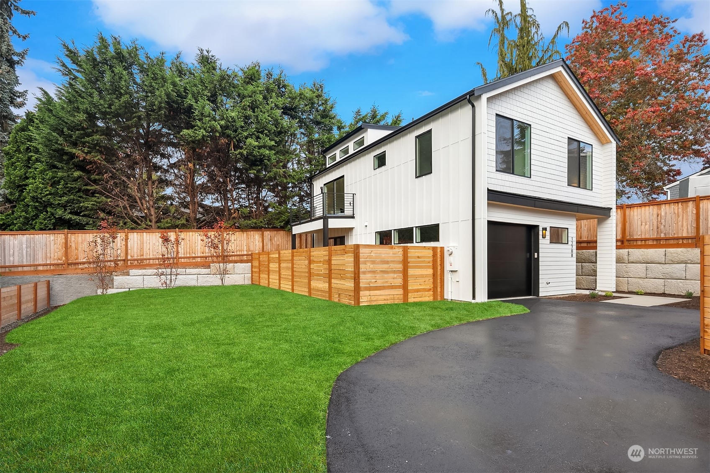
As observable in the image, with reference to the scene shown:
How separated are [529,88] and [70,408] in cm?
1275

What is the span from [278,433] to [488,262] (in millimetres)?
8503

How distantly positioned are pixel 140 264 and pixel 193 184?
667 centimetres

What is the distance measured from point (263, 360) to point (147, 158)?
67.0 feet

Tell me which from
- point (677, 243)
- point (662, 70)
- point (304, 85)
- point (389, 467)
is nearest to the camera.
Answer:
point (389, 467)

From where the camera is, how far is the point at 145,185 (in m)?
20.9

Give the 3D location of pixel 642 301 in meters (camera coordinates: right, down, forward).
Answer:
(8.09, 1.83, 9.73)

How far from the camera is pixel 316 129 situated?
25.2 meters

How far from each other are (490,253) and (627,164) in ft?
44.2

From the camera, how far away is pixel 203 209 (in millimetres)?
22656

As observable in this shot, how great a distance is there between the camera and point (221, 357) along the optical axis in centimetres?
479

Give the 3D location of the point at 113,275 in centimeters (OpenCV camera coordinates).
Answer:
(-1026, 165, 1473)

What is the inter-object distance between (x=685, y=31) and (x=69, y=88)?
31.8m

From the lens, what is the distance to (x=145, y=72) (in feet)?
63.9

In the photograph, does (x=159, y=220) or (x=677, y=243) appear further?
(x=159, y=220)

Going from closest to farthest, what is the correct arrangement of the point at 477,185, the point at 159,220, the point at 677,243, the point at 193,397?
the point at 193,397 < the point at 477,185 < the point at 677,243 < the point at 159,220

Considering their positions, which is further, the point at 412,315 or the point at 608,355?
the point at 412,315

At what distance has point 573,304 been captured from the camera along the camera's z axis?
9.56 metres

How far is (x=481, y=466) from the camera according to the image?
234 centimetres

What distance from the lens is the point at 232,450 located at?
2.49 meters

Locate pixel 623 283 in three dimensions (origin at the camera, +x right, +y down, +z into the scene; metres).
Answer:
(9.52, 1.68, 12.28)

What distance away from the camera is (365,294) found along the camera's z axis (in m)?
8.98
